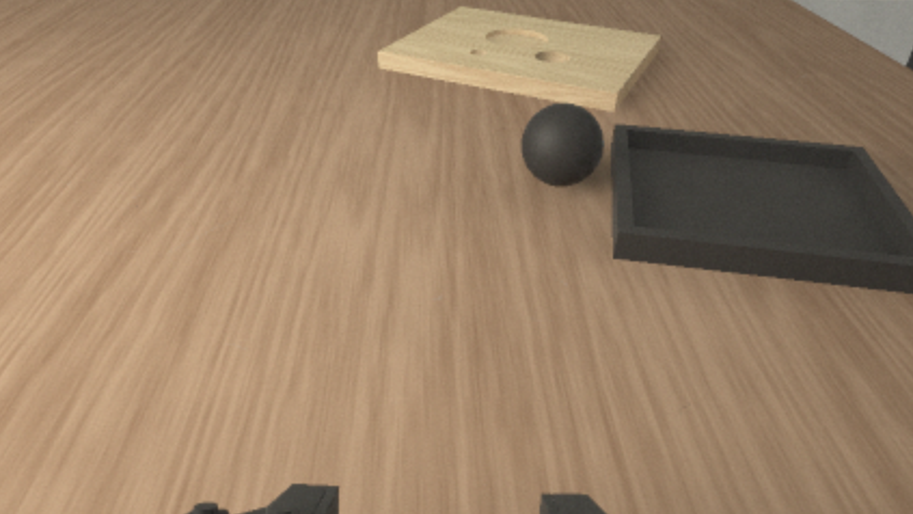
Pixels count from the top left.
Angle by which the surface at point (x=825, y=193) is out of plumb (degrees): 90°
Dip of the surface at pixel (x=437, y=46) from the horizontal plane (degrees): 0°
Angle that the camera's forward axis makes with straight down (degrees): 57°
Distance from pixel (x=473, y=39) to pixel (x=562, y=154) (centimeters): 24 centimetres
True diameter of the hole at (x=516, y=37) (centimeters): 5 centimetres
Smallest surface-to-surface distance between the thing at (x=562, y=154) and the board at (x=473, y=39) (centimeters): 9 centimetres
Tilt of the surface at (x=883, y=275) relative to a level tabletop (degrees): 89°
